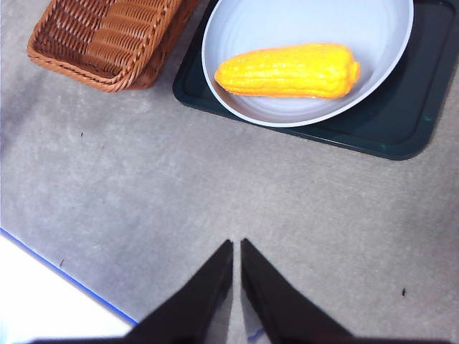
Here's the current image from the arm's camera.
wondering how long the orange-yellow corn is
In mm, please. 133
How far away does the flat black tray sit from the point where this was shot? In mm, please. 281
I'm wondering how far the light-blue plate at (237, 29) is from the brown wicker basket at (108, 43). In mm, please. 187
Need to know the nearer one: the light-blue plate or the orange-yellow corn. orange-yellow corn
